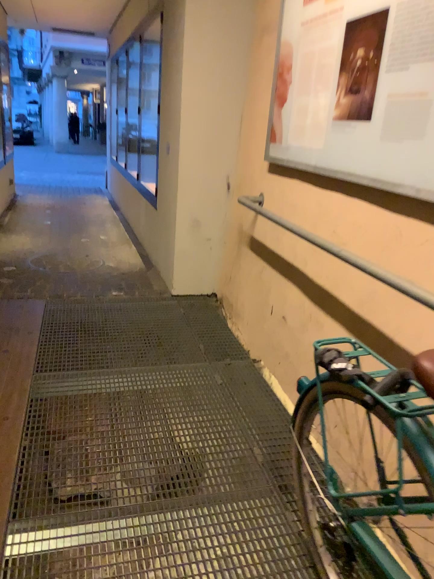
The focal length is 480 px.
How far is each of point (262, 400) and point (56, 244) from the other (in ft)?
10.0

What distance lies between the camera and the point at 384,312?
1783 millimetres

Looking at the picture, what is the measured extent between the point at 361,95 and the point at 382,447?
52.5 inches

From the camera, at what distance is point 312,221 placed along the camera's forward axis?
2359mm

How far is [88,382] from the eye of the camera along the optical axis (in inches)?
95.8

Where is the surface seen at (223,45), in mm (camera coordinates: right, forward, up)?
(52, 3244, 1613)

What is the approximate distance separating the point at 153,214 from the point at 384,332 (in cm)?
284

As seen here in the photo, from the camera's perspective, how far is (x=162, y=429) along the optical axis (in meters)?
2.11

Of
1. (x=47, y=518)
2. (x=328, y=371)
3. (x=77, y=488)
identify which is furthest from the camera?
(x=77, y=488)

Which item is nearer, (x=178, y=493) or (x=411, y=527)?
(x=411, y=527)

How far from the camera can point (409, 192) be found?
5.32 feet

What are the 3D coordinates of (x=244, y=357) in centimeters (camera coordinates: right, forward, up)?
(17, 286, -44)

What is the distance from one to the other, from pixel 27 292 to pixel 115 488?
225cm

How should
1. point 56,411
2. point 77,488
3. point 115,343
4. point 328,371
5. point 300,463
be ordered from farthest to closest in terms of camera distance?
point 115,343
point 56,411
point 77,488
point 300,463
point 328,371

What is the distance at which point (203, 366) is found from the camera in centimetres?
269

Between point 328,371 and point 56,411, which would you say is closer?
point 328,371

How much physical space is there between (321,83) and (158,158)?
7.11ft

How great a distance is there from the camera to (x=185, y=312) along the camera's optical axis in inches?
136

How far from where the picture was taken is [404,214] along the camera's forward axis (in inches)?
65.9

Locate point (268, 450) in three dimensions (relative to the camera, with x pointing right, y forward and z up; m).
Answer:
(0.22, 2.02, -0.70)

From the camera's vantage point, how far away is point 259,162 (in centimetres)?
306

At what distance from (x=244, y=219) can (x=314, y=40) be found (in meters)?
1.30

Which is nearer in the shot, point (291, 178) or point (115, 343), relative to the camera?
point (291, 178)
